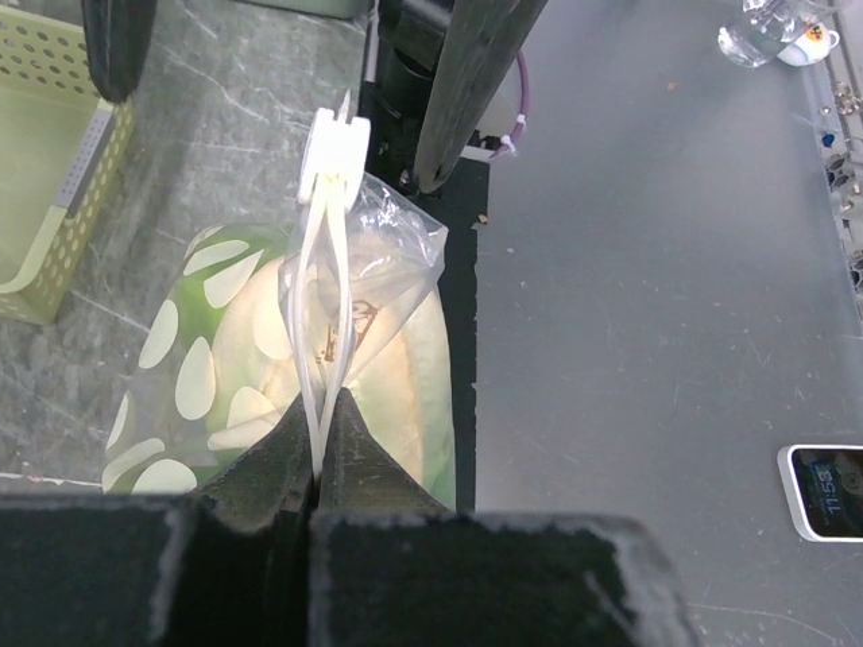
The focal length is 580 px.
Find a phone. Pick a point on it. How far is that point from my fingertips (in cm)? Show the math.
Where the fingertips would meet: pixel (330, 395), depth ≈ 14.9 cm
Phone: pixel (854, 484), depth ≈ 47.6 cm
Ahead = object depth - fingertip depth = 47.6 - 14.9 = 32.7 cm
Right of the fingertips ≈ 42.0 cm
Down from the fingertips ≈ 11.3 cm
Straight-line distance = √(ahead² + right² + down²) = √(32.7² + 42.0² + 11.3²) = 54.4 cm
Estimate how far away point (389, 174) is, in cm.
50.6
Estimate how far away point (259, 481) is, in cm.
8.5
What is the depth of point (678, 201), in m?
0.566
